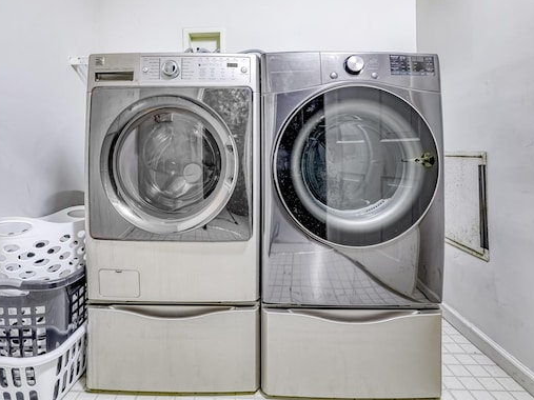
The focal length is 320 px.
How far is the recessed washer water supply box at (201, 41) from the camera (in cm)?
212.7
